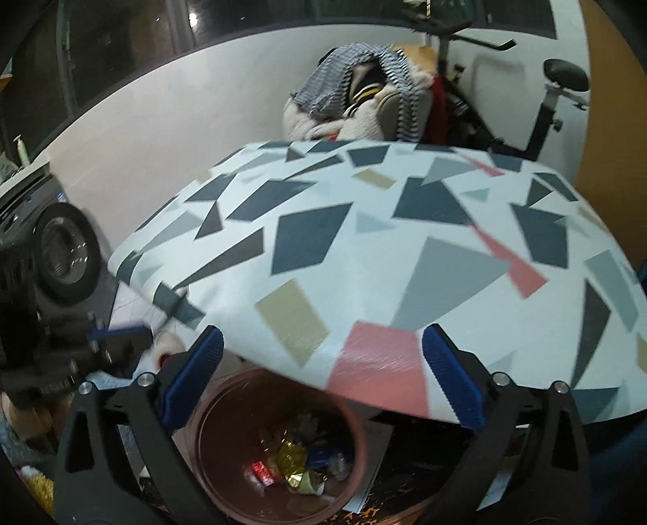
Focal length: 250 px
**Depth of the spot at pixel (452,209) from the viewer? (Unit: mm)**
316

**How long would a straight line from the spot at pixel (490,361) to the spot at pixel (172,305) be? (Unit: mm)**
350

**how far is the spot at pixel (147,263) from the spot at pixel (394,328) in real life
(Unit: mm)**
396

